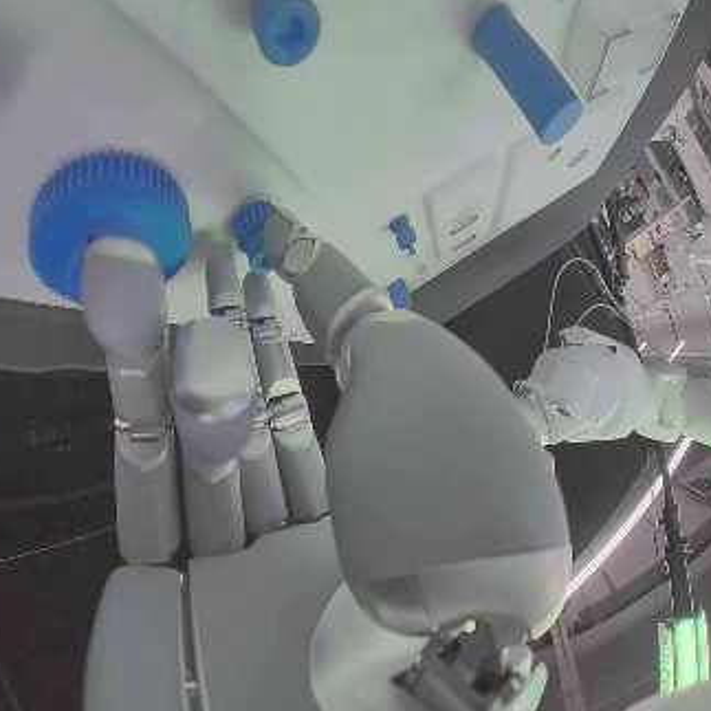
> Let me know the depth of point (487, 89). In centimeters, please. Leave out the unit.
10.0
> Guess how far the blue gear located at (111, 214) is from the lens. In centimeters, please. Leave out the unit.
6.5
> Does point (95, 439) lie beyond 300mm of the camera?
yes
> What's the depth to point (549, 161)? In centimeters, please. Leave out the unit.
18.8
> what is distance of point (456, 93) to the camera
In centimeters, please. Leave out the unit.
9.5
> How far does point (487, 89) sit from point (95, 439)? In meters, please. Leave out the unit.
0.740
